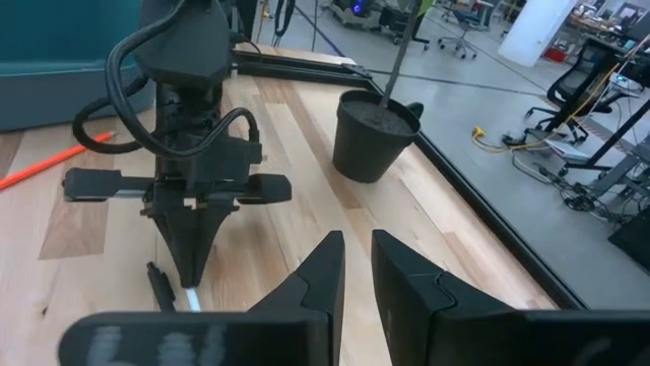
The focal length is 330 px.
1. Check whether the spot at pixel (129, 184) lies at a greater depth than the spot at pixel (427, 141). Yes or no?
no
2. Check whether the spot at pixel (355, 33) lies at a greater depth than the spot at pixel (304, 130). Yes or no?
yes
3. Check whether the spot at pixel (459, 78) lies at a greater depth than the spot at pixel (531, 303). Yes or no?
yes
